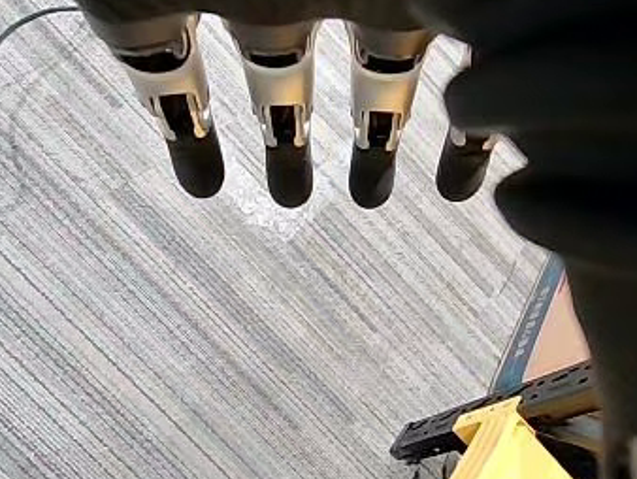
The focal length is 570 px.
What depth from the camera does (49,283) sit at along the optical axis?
1.980 ft

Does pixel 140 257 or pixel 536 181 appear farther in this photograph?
pixel 140 257

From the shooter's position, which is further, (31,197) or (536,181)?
(31,197)

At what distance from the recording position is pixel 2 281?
587mm

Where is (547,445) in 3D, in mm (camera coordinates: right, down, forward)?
(229, 206, 544)

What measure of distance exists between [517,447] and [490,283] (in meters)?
0.439

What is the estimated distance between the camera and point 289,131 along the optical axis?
16.5 cm

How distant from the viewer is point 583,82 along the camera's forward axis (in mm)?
48

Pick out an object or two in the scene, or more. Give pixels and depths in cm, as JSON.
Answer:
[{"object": "grey carpeted floor", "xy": [12, 304], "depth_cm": 58.1}]

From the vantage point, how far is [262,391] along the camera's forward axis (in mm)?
647

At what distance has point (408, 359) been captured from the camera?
0.763 meters

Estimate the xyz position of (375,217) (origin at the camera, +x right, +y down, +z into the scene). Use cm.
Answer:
(8.8, -3.2, 86.5)

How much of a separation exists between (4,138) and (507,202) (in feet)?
2.281

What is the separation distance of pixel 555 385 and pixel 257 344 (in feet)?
1.090

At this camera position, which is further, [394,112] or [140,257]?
[140,257]

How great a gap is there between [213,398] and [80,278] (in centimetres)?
19.2

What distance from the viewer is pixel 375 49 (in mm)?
112

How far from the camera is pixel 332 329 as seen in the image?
0.728m
